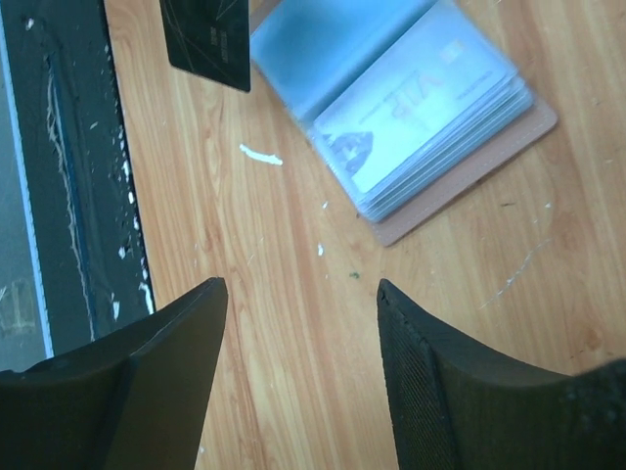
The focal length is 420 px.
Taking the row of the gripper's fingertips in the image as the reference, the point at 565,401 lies below it.
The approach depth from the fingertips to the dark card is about 122 millimeters.
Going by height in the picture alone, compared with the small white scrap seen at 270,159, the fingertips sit lower.
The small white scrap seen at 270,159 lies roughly 131 millimeters from the fingertips.
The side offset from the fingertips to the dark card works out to 47 millimeters left.
